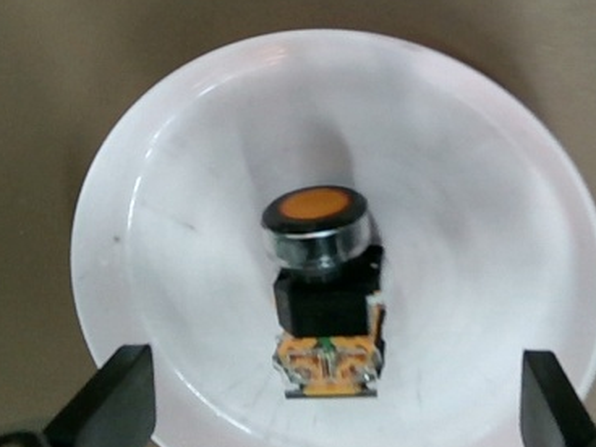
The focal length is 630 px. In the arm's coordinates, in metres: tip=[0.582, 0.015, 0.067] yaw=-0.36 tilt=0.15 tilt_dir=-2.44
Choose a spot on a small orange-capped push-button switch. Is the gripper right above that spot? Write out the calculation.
Small orange-capped push-button switch: pixel (321, 292)
Where the gripper would land: (356, 304)
Gap right in the picture ≈ -0.011 m
Gap up in the picture ≈ 0.004 m
Picture right, in the arm's axes = (cos(yaw), sin(yaw)) = (cos(-0.36), sin(-0.36)) = (0.936, -0.352)
Picture up, in the arm's axes = (-sin(yaw), cos(yaw)) = (0.352, 0.936)
Move = gap right × picture right + gap up × picture up = -0.011 × (0.936, -0.352) + 0.004 × (0.352, 0.936) = (-0.009, 0.008) m
Target = tip + move = (0.582, 0.015) + (-0.009, 0.008) = (0.573, 0.023) m
Distance to move = √((-0.009)² + 0.008²) = 0.012 m
Lined up (within 0.02 m)? 0.012 < 0.02, so yes
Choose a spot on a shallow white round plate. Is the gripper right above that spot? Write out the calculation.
Shallow white round plate: pixel (170, 167)
Where the gripper would land: (356, 304)
Gap right in the picture ≈ -0.068 m
Gap up in the picture ≈ 0.035 m
Picture right, in the arm's axes = (cos(yaw), sin(yaw)) = (cos(-0.36), sin(-0.36)) = (0.936, -0.352)
Picture up, in the arm's axes = (-sin(yaw), cos(yaw)) = (0.352, 0.936)
Move = gap right × picture right + gap up × picture up = -0.068 × (0.936, -0.352) + 0.035 × (0.352, 0.936) = (-0.051, 0.057) m
Target = tip + move = (0.582, 0.015) + (-0.051, 0.057) = (0.531, 0.072) m
Distance to move = √((-0.051)² + 0.057²) = 0.076 m
Lined up (within 0.02 m)? 0.076 ≥ 0.02, so no
